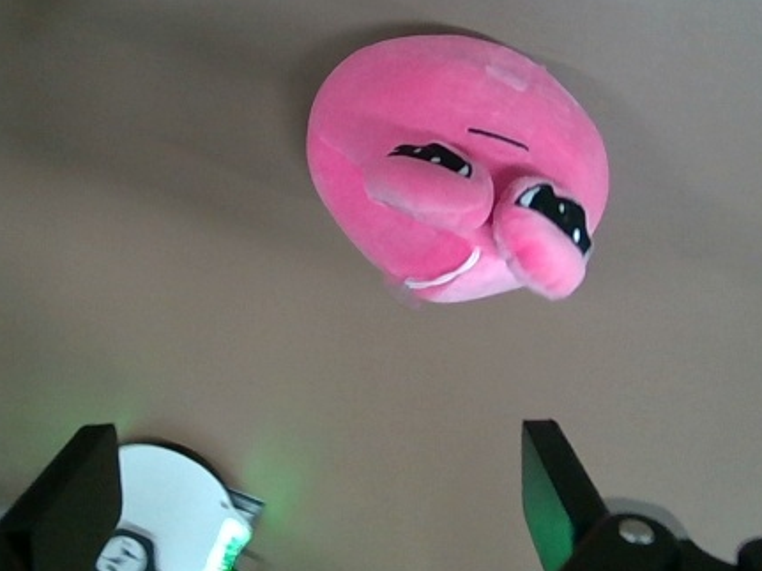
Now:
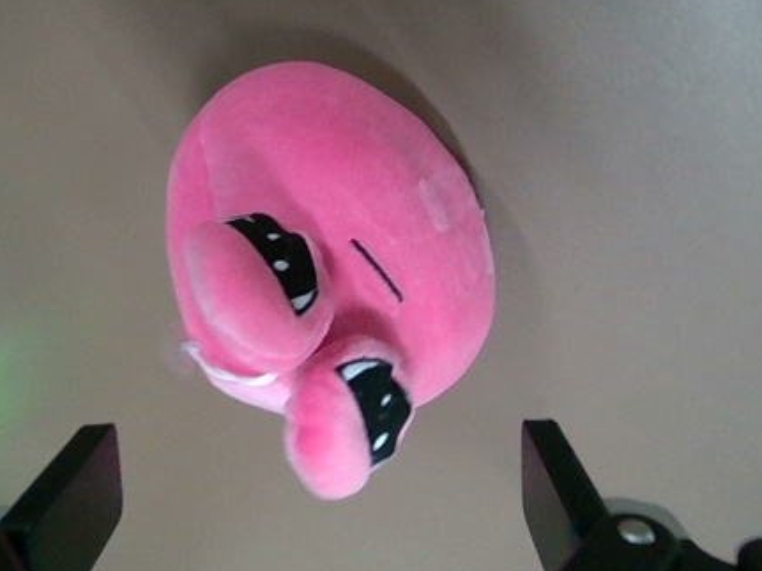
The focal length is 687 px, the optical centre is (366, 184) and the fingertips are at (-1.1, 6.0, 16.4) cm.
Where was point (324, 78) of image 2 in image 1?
[377, 49]
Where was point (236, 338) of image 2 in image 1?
[440, 210]
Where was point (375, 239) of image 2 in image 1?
[483, 119]
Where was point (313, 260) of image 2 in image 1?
[453, 151]
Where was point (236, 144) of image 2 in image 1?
[350, 123]
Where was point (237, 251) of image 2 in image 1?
[404, 163]
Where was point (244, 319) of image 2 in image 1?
[437, 194]
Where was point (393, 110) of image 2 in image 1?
[436, 39]
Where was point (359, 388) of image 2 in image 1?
[538, 206]
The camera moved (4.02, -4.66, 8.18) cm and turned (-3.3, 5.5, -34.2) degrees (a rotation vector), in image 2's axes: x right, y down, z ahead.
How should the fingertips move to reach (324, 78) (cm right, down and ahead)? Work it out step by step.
Match in image 1: (377, 49)
Lens distortion: small
Corrected for the turn = (377, 49) rotated by (3.3, -5.5, 34.2) degrees = (401, 21)
Shift in x = 401 - 324 = 77 px
Pixels from centre = 401 - 366 = 35 px
Depth = (focal length * move right - pixels from centre * move ahead) / shift = (687 * 4.02 - 35 * 8.18) / 77 = (2761.74 - 286.3) / 77 = 2475.44 / 77 = 32.1 cm
Right of the camera = (x - centre x) * depth / focal length = (324 - 366) * 32.1 / 687 = -2.0 cm
Down from the camera = (y - centre y) * depth / focal length = (78 - 184) * 32.1 / 687 = -5.0 cm
Offset = (right, down, depth) - fingertips = (-2.0, -5.0, 32.1) - (-1.1, 6.0, 16.4) = (-0.9, -11.0, 15.7) cm
Between the fingers? no
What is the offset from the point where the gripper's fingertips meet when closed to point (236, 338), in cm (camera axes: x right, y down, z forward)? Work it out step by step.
Match in image 1: (440, 210)
Lens distortion: small
Corrected for the turn = (440, 210) rotated by (3.3, -5.5, 34.2) degrees = (362, 190)
Shift in y = 190 - 338 = -148 px
Pixels from centre = 190 - 184 = 6 px
Depth = (focal length * move down - pixels from centre * move ahead) / shift = (687 * (-4.66) - 6 * 8.18) / (-148) = (-3201.42 - 49.08) / (-148) = -3250.5 / (-148) = 22.0 cm
Right of the camera = (x - centre x) * depth / focal length = (236 - 366) * 22.0 / 687 = -4.2 cm
Down from the camera = (y - centre y) * depth / focal length = (338 - 184) * 22.0 / 687 = 4.9 cm
Offset = (right, down, depth) - fingertips = (-4.2, 4.9, 22.0) - (-1.1, 6.0, 16.4) = (-3.1, -1.1, 5.6) cm
Between the fingers? no
